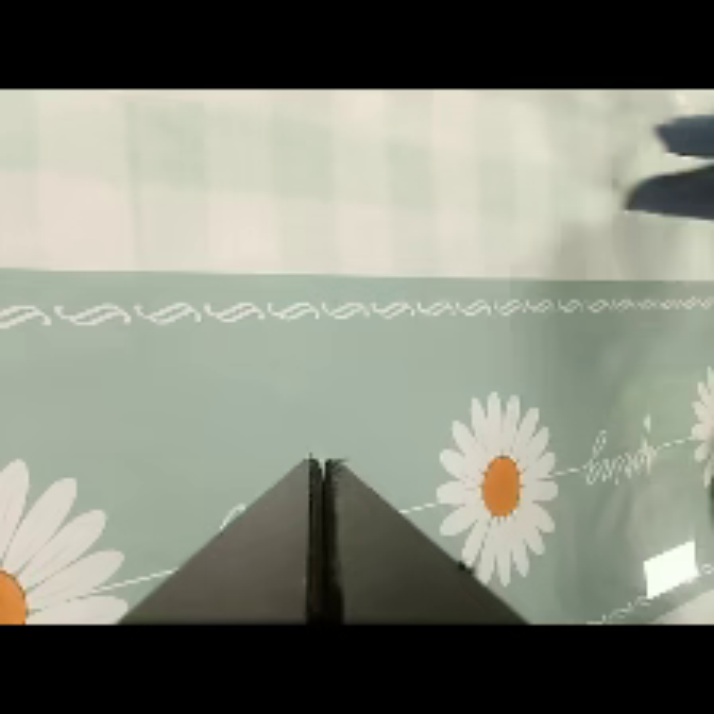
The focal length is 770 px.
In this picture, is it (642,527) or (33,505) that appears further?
(642,527)

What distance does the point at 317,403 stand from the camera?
38.6 centimetres

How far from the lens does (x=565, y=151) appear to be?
534mm

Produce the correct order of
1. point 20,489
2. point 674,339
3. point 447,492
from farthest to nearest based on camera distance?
point 674,339 > point 447,492 > point 20,489

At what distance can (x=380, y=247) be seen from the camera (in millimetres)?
418

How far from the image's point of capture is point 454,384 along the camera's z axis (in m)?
0.450

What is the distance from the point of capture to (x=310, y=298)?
386 millimetres

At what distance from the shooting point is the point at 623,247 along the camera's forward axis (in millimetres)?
575

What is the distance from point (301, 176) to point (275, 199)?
0.021m

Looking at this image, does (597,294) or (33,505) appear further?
(597,294)

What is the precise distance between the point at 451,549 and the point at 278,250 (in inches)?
7.91

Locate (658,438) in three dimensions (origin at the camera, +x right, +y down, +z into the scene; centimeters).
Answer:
(25.3, 5.4, 59.5)

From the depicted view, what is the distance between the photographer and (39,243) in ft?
0.992

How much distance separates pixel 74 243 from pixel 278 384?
115 millimetres

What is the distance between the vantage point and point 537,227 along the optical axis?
508 millimetres

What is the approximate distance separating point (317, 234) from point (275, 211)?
0.027m

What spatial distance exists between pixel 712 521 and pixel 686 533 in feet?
0.140

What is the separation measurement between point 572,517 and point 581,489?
22 millimetres

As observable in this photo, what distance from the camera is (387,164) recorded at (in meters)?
0.425

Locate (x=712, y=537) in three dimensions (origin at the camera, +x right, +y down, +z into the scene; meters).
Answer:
(0.319, 0.141, 0.644)

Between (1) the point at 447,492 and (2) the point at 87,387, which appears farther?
(1) the point at 447,492

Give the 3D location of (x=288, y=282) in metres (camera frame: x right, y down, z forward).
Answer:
(-0.022, -0.043, 0.378)

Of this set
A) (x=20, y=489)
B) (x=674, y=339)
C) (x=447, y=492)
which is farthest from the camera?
(x=674, y=339)
